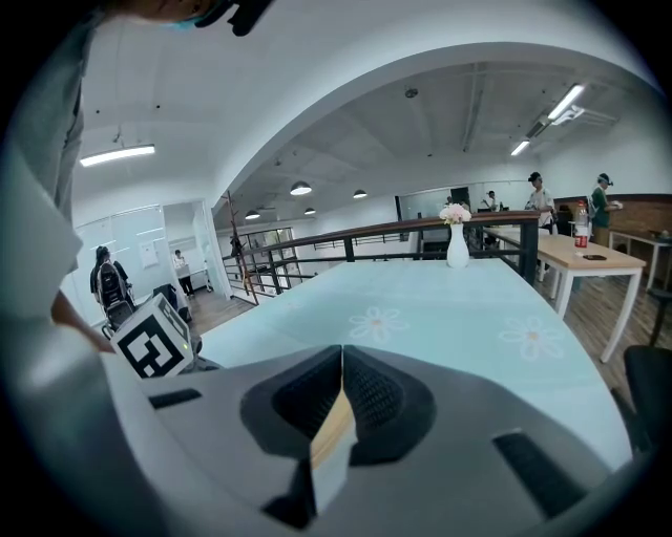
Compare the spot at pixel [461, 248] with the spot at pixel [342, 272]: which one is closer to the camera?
The spot at pixel [461, 248].
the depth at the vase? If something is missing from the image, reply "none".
62.2cm.
